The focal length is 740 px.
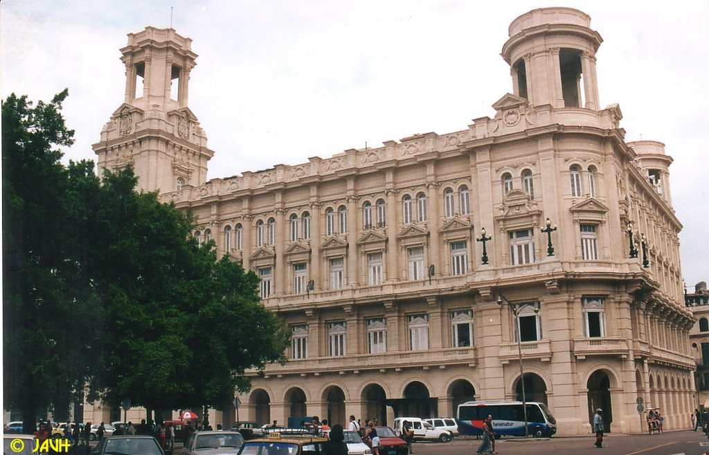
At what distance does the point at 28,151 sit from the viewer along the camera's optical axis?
84.7 ft

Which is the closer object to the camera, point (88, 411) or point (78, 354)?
point (78, 354)

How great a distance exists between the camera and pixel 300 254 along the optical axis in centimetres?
6053

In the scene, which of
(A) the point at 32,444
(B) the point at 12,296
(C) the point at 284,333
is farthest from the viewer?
(C) the point at 284,333

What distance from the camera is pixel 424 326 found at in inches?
2143

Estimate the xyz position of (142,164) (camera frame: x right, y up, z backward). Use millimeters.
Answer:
(-19392, 5776, -67562)

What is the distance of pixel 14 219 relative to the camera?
2291 cm

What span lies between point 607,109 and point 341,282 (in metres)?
23.8

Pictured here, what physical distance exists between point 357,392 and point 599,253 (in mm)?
20316

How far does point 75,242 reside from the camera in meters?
29.0

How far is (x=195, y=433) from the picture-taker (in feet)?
76.5

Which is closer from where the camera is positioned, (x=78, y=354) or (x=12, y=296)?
(x=12, y=296)

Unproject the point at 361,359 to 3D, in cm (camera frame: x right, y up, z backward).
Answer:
(55, -996, -5581)

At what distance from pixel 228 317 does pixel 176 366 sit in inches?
170

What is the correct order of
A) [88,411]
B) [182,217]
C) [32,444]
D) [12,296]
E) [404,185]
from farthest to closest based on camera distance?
[88,411]
[404,185]
[182,217]
[12,296]
[32,444]

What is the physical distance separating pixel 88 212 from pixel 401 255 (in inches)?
1170

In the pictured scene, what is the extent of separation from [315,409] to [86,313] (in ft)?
105

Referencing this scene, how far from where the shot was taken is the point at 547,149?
5075 cm

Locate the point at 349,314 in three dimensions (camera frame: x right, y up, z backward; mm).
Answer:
(-401, -6733, -56875)

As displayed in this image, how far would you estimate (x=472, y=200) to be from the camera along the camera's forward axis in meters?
53.5

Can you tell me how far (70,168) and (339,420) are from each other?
35.2 metres

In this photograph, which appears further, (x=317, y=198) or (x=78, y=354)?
(x=317, y=198)

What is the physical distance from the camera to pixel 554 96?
5356cm
